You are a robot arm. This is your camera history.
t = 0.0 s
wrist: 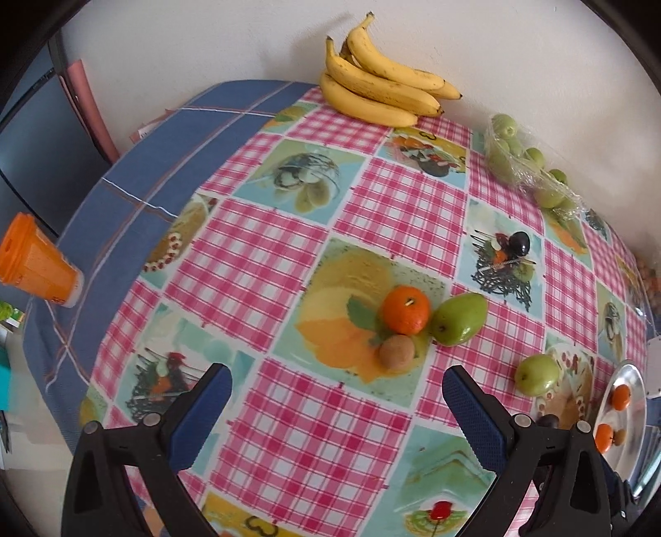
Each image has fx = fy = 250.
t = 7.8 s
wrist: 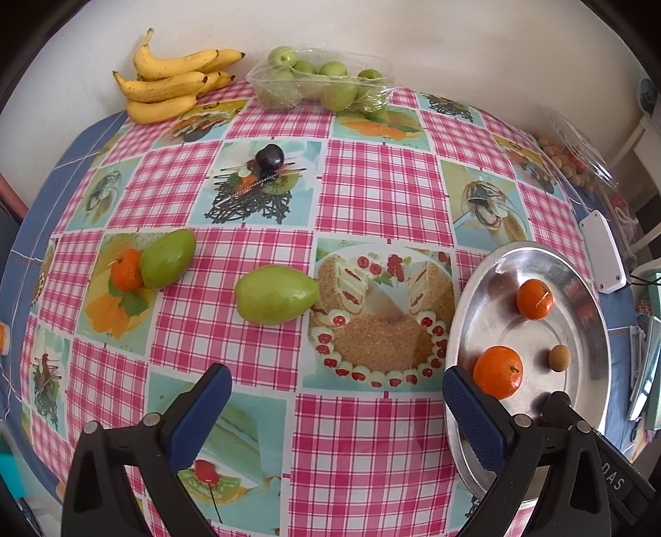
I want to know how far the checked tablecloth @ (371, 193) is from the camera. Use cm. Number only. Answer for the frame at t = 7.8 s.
22.4
